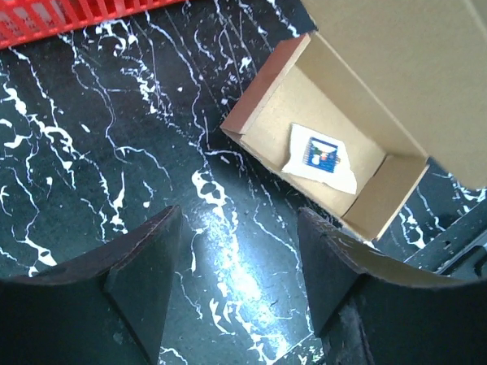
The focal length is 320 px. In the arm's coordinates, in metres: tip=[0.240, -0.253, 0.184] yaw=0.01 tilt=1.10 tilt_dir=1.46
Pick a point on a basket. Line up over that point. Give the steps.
Basket: pixel (24, 7)
Going straight down, the gripper lands at: (198, 228)
Gap right in the picture ≈ -0.156 m
Gap up in the picture ≈ 0.172 m
Picture right, in the arm's axes = (cos(yaw), sin(yaw)) = (cos(0.01), sin(0.01)) = (1.000, 0.010)
Picture up, in the arm's axes = (-sin(yaw), cos(yaw)) = (-0.010, 1.000)
Move = gap right * picture right + gap up * picture up = -0.156 * (1.000, 0.010) + 0.172 * (-0.010, 1.000) = (-0.158, 0.170) m
Target = tip + move = (0.240, -0.253) + (-0.158, 0.170) = (0.082, -0.083) m
Length of the move = sqrt((-0.158)^2 + 0.170^2) = 0.232 m
Lined up before moving (within 0.02 m)? 0.232 >= 0.02, so no
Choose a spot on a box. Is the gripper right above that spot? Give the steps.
Box: pixel (397, 76)
Going straight down, the gripper lands at: (198, 228)
Gap right in the picture ≈ 0.127 m
Gap up in the picture ≈ 0.109 m
Picture right, in the arm's axes = (cos(yaw), sin(yaw)) = (cos(0.01), sin(0.01)) = (1.000, 0.010)
Picture up, in the arm's axes = (-sin(yaw), cos(yaw)) = (-0.010, 1.000)
Move = gap right * picture right + gap up * picture up = 0.127 * (1.000, 0.010) + 0.109 * (-0.010, 1.000) = (0.126, 0.110) m
Target = tip + move = (0.240, -0.253) + (0.126, 0.110) = (0.366, -0.143) m
Length of the move = sqrt(0.126^2 + 0.110^2) = 0.167 m
Lined up (within 0.02 m)? 0.167 >= 0.02, so no
